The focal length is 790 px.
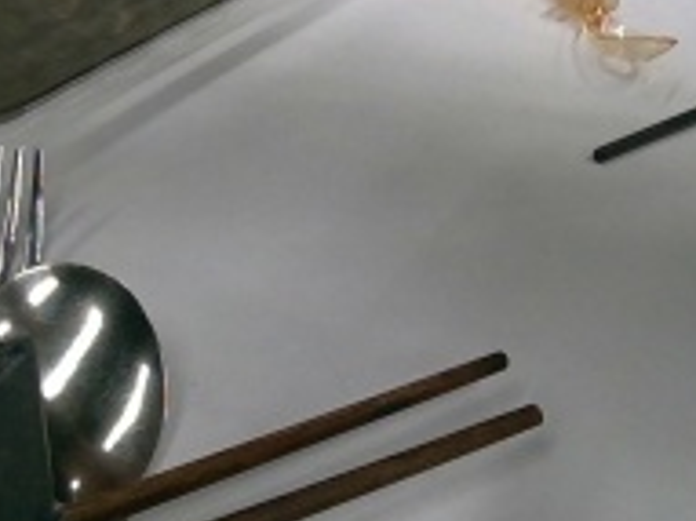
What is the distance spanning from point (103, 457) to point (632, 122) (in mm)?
213

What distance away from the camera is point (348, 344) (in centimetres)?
18.7

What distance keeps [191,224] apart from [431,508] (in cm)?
9.8

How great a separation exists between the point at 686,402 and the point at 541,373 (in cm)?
3.6

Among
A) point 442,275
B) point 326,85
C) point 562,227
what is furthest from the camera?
point 326,85

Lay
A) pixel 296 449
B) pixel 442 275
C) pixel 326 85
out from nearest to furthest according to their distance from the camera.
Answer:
pixel 296 449, pixel 442 275, pixel 326 85

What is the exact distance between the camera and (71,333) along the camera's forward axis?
0.156m

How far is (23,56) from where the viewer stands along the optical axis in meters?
0.225

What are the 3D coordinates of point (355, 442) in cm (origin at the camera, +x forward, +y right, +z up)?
(16.7, 0.2, -3.9)

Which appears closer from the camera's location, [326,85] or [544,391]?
[544,391]

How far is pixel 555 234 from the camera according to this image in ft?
0.748

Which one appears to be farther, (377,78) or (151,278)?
(377,78)

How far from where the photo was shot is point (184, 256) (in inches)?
7.89

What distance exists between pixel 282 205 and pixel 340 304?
0.039m

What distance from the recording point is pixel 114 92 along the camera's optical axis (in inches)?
9.72

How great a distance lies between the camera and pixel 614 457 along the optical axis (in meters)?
0.174

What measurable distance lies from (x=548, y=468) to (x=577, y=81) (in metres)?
0.171

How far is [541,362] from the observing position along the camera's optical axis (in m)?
0.192

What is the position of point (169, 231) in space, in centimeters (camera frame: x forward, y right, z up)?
(20.7, -4.6, 0.7)

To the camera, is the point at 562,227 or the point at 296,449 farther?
the point at 562,227

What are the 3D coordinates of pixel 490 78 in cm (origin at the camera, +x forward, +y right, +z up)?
(28.7, 5.1, 6.4)

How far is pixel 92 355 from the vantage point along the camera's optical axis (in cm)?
15.6

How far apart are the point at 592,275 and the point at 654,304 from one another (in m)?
0.018
